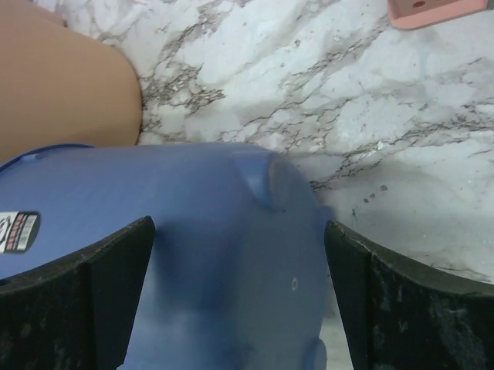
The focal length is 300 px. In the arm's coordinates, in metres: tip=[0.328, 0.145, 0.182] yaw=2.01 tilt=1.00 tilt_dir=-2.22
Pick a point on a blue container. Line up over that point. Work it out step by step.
Blue container: at (234, 289)
Spot straight below the gripper: (237, 226)
Error right in the picture ~ 0.003 m
Error up in the picture ~ -0.029 m
Picture right, in the arm's axes = (cos(yaw), sin(yaw)) = (cos(2.01), sin(2.01)) = (-0.425, 0.905)
Picture up, in the arm's axes = (-sin(yaw), cos(yaw)) = (-0.905, -0.425)
Move = error right * picture right + error up * picture up = 0.003 * (-0.425, 0.905) + (-0.029) * (-0.905, -0.425) = (0.025, 0.015) m
New position = tip + move = (0.328, 0.145) + (0.025, 0.015) = (0.353, 0.160) m
Length of the move = sqrt(0.025**2 + 0.015**2) = 0.029 m
Lined up already (within 0.02 m)? 0.029 >= 0.02, so no
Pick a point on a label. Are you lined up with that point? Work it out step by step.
Label: at (19, 227)
Spot straight below the gripper: (237, 226)
Error right in the picture ~ -0.140 m
Error up in the picture ~ -0.005 m
Picture right, in the arm's axes = (cos(yaw), sin(yaw)) = (cos(2.01), sin(2.01)) = (-0.425, 0.905)
Picture up, in the arm's axes = (-sin(yaw), cos(yaw)) = (-0.905, -0.425)
Move = error right * picture right + error up * picture up = -0.140 * (-0.425, 0.905) + (-0.005) * (-0.905, -0.425) = (0.064, -0.125) m
New position = tip + move = (0.328, 0.145) + (0.064, -0.125) = (0.392, 0.020) m
Length of the move = sqrt(0.064**2 + (-0.125)**2) = 0.140 m
Lined up (within 0.02 m)? 0.140 >= 0.02, so no
